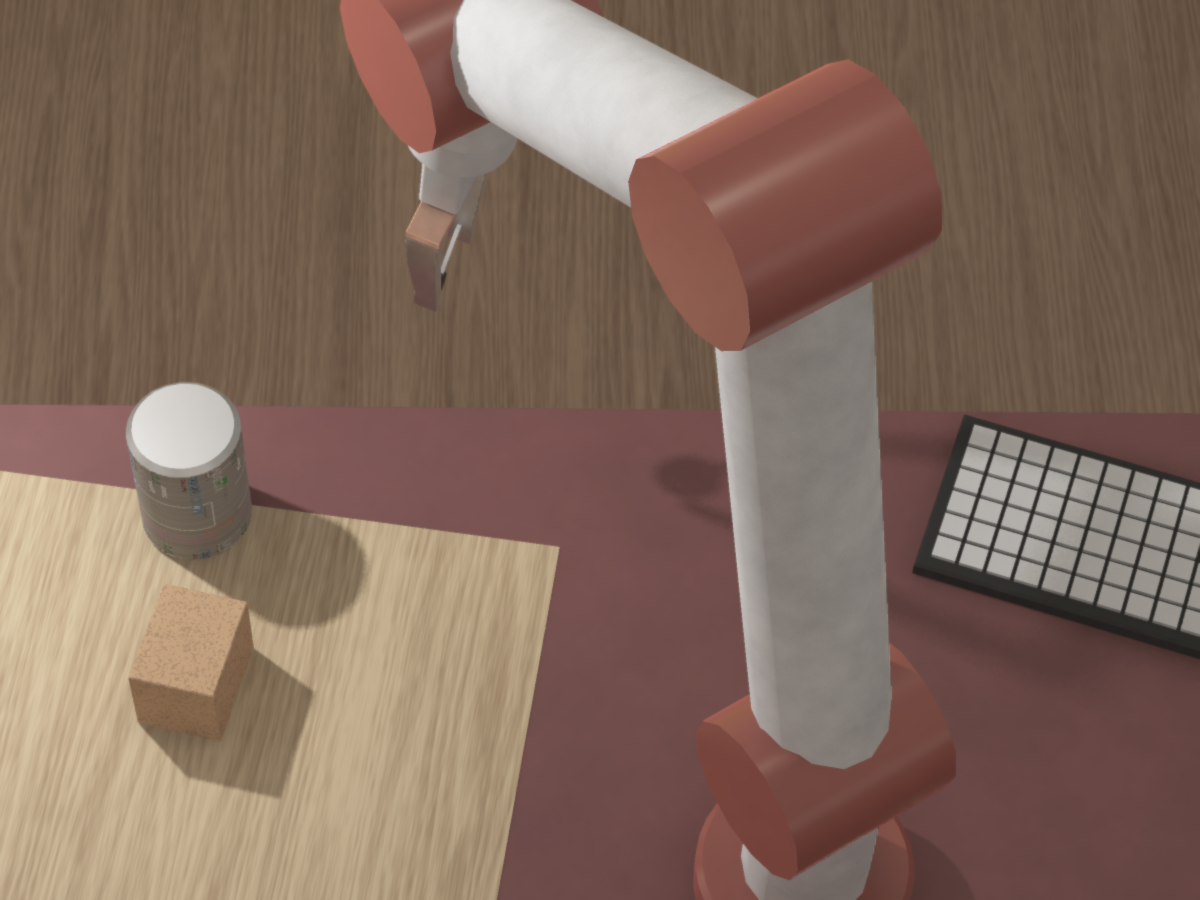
Estimate how far from the lens pixel (1074, 490) is. I need it in metres. 2.08 metres
Estimate how far from the lens the can at (189, 470) is. I need it in metres. 1.96 metres
Estimate how far from the lens pixel (679, 195) is. I need it in metres. 1.44 metres
Estimate how far from the lens the box at (191, 662) is. I need it in metres. 1.94 metres
Estimate how far from the lens pixel (1173, 480) is. I need it in metres. 2.09 metres
Estimate how far from the lens pixel (240, 26) is. I need it in metres. 3.33 metres
Please tell me the depth of pixel (135, 338) as seen from the camera. I need it in metres. 3.10 metres
For this image, determine the depth of pixel (1166, 626). I need it in metres. 2.03 metres
